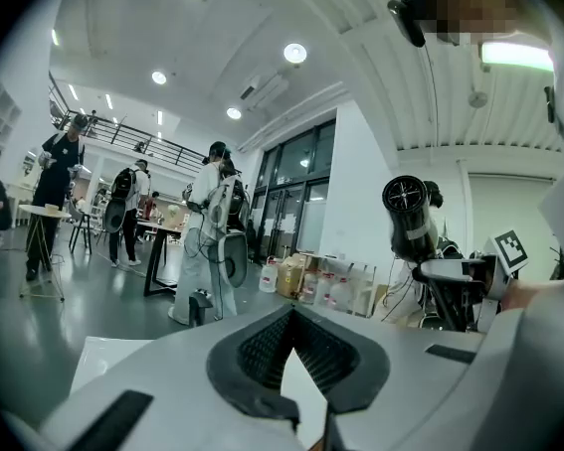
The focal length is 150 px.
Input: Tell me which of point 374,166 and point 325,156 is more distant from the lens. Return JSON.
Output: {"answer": "point 325,156"}
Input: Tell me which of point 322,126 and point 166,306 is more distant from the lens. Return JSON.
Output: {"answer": "point 322,126"}
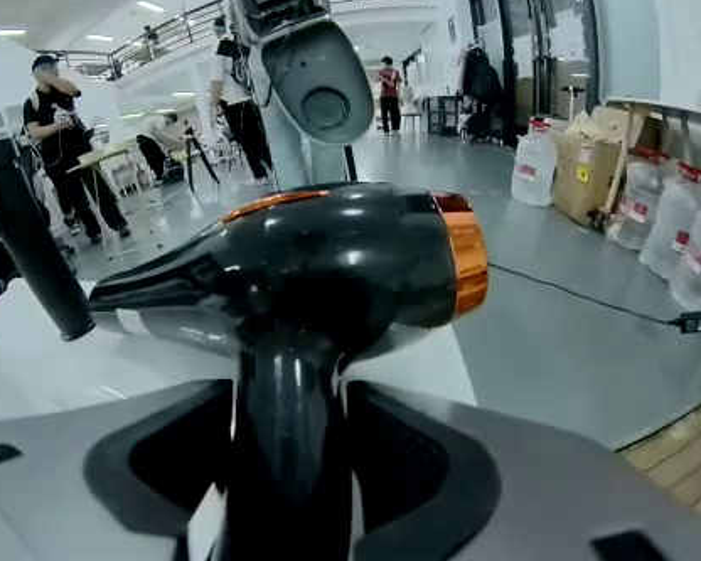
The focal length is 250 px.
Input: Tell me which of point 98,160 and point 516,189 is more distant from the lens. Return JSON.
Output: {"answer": "point 516,189"}
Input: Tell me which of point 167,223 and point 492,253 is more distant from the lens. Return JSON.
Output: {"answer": "point 167,223"}
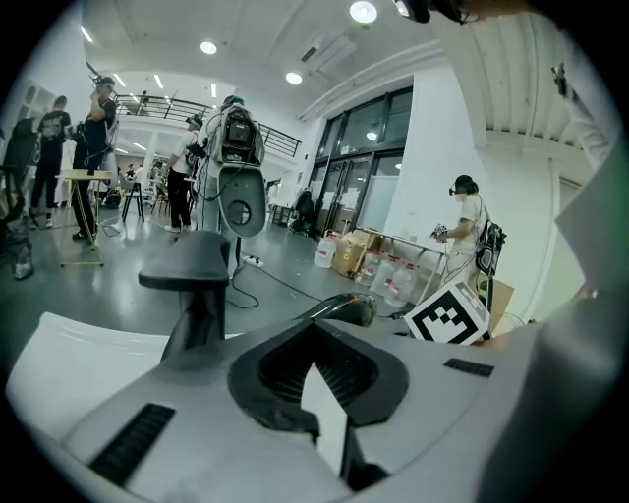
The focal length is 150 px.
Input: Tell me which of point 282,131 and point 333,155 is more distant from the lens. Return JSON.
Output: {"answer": "point 282,131"}
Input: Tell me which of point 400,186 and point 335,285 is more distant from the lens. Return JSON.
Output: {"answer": "point 400,186"}
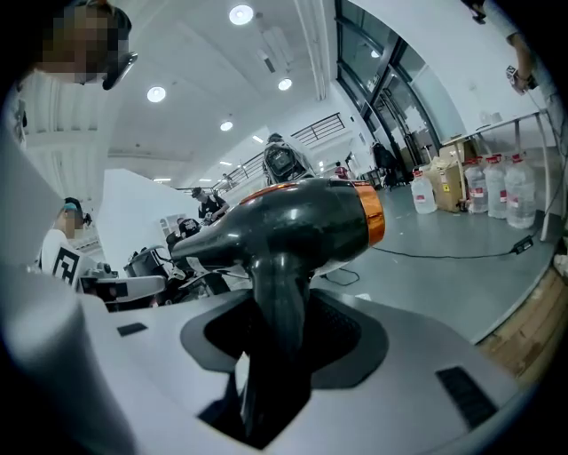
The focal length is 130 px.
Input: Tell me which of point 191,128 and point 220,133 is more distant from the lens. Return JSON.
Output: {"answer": "point 220,133"}
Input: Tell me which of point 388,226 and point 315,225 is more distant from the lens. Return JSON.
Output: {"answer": "point 388,226"}
